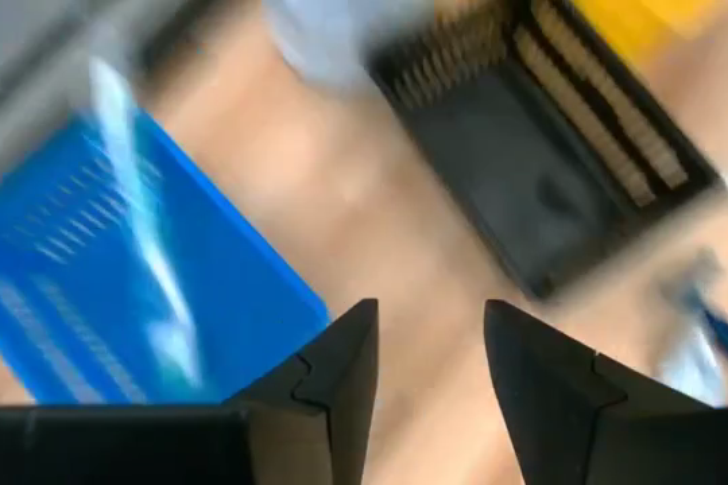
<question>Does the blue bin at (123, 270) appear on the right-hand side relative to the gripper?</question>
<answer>No</answer>
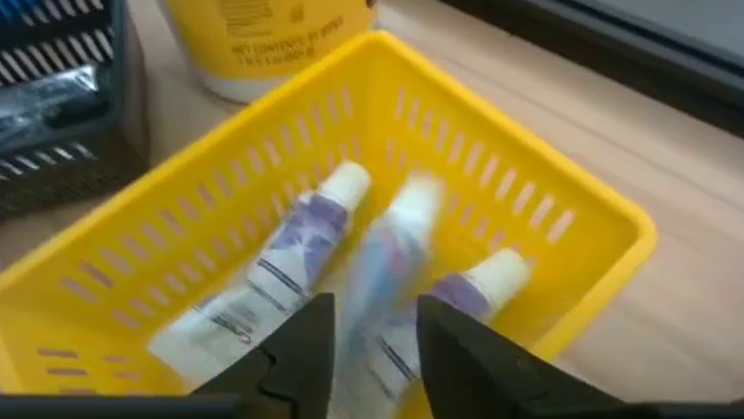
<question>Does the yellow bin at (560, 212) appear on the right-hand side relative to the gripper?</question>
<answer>Yes</answer>
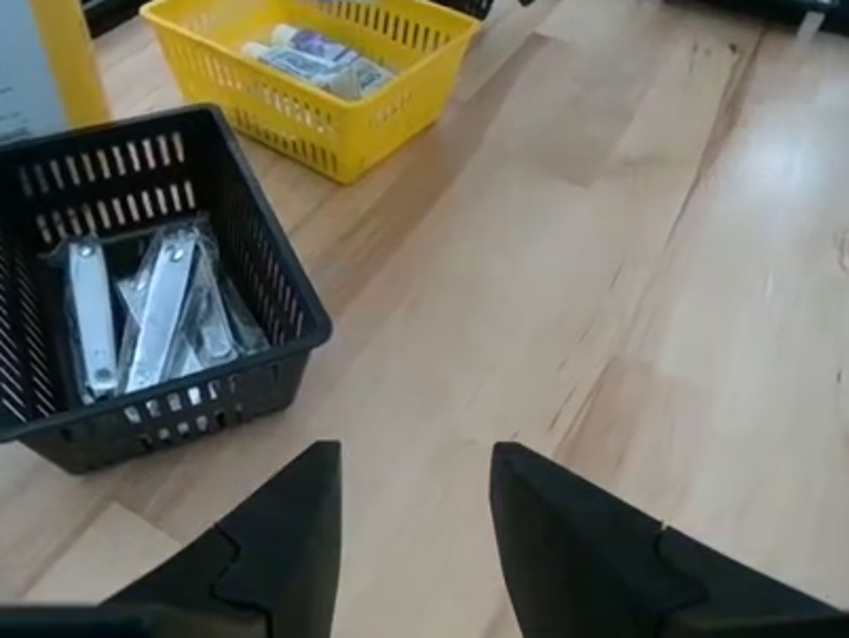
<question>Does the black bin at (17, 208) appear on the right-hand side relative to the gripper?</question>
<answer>No</answer>
